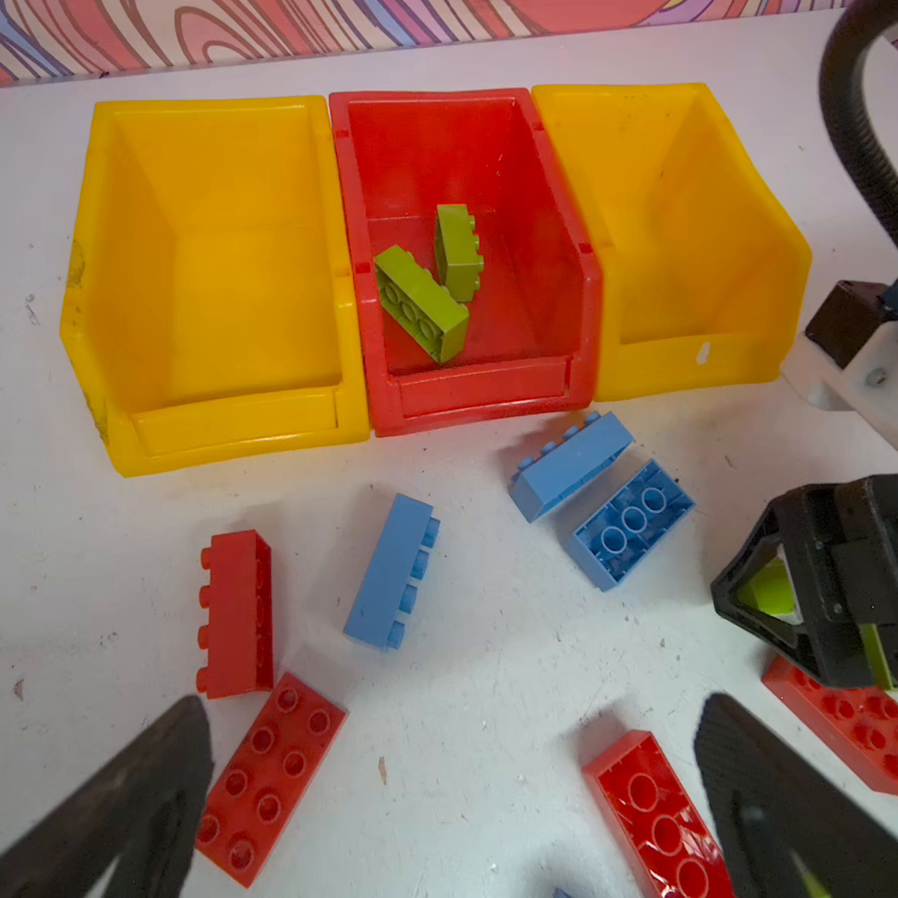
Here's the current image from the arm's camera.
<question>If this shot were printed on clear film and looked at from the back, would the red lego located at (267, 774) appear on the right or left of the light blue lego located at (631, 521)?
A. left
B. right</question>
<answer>B</answer>
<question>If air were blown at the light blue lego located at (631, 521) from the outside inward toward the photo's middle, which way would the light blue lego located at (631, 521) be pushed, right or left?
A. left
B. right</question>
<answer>A</answer>
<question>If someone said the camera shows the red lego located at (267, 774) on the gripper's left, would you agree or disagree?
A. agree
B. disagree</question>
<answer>A</answer>
